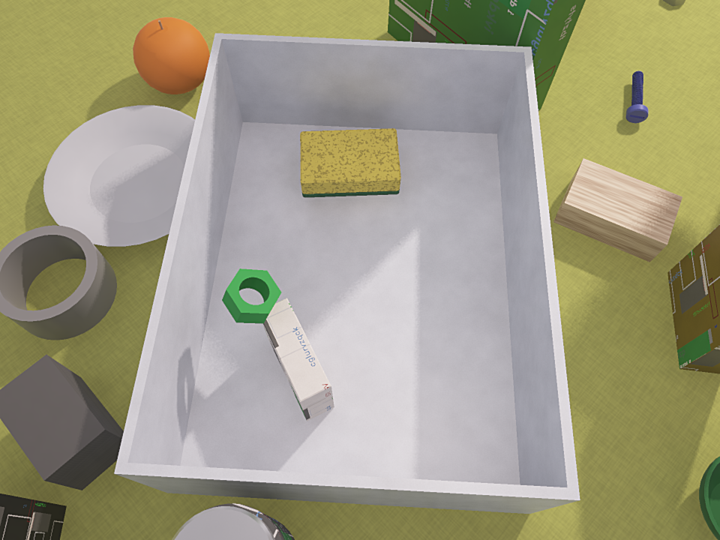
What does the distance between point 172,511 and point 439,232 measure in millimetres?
353

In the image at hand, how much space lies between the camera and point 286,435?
1.653 ft

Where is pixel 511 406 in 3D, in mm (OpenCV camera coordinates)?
(134, 121, 516)

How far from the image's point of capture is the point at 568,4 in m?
0.524

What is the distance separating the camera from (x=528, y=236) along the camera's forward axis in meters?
0.500

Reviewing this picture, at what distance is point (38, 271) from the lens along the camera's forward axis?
572 millimetres

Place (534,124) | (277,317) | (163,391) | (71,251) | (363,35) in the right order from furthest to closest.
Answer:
(363,35)
(71,251)
(534,124)
(277,317)
(163,391)

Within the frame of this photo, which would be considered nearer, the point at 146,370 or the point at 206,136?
the point at 146,370

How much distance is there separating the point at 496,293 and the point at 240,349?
0.249 m

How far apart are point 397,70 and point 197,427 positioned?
0.385 metres

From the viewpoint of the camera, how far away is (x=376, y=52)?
558mm

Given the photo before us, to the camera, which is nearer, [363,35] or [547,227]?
[547,227]

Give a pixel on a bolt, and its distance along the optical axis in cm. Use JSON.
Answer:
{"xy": [637, 106], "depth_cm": 64.7}

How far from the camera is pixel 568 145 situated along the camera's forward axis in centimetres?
64.9

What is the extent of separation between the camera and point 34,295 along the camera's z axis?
564 mm

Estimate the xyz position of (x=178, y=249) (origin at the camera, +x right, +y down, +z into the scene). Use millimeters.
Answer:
(-143, -16, 461)

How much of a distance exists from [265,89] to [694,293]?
45.9cm

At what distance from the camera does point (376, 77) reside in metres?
0.586
